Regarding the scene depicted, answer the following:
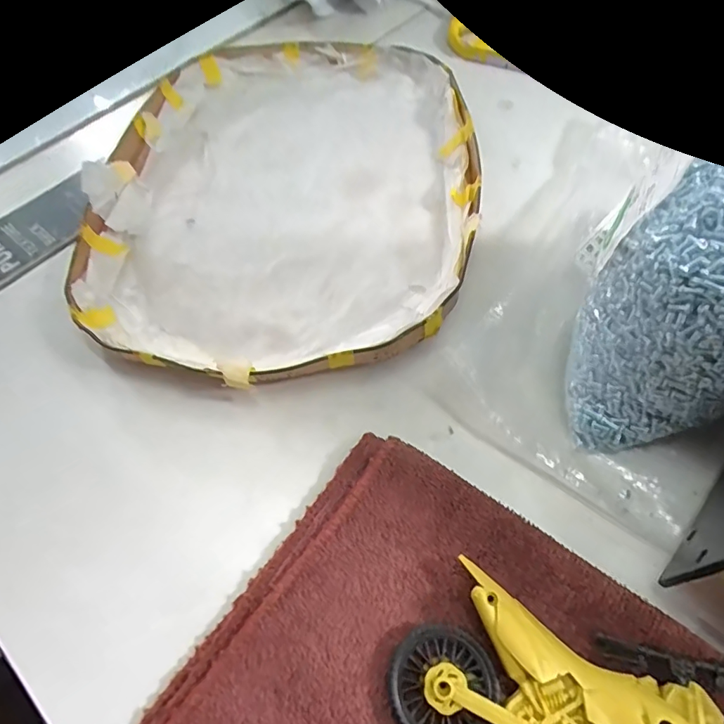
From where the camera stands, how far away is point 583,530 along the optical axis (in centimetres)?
20.5

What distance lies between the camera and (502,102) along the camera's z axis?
37.0cm

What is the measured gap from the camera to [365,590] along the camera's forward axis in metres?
0.197

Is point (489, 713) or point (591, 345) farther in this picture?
point (591, 345)

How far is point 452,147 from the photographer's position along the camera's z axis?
33.1cm

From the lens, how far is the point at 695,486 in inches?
8.32

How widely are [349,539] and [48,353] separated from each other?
0.207 meters

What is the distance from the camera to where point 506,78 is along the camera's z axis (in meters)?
0.384

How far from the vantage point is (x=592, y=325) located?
20.7 cm

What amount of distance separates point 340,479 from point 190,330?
12.6 centimetres

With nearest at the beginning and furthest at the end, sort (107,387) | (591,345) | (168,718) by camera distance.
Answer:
(168,718) < (591,345) < (107,387)

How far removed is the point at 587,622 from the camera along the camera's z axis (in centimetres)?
18.4

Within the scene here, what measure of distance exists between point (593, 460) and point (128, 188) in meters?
0.337

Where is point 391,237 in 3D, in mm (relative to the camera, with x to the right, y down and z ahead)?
(18, -75, 293)

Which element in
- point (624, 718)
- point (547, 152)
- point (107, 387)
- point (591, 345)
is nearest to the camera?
point (624, 718)

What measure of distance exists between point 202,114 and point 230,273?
0.174 metres

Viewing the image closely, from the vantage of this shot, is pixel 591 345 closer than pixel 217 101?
Yes

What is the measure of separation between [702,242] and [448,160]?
20.3 cm

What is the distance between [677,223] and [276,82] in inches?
13.48

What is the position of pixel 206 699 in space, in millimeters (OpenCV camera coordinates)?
(-57, 123, 177)

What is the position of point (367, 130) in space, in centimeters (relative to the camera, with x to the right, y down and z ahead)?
(0.4, -17.1, 36.1)

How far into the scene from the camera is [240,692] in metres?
0.180

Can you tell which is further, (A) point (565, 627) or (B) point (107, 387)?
(B) point (107, 387)
